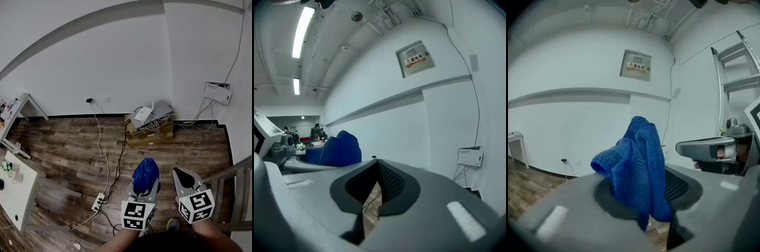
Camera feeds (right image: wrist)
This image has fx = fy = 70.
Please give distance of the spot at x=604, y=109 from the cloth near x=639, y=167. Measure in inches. ~46.0in
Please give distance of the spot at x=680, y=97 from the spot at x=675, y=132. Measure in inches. ~23.4in
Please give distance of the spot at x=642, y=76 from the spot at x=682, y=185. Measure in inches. ~51.5in
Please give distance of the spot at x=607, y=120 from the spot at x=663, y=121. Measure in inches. ~35.5in
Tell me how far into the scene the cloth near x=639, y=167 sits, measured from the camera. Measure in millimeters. ~76mm
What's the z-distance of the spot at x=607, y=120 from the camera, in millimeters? ~1129mm
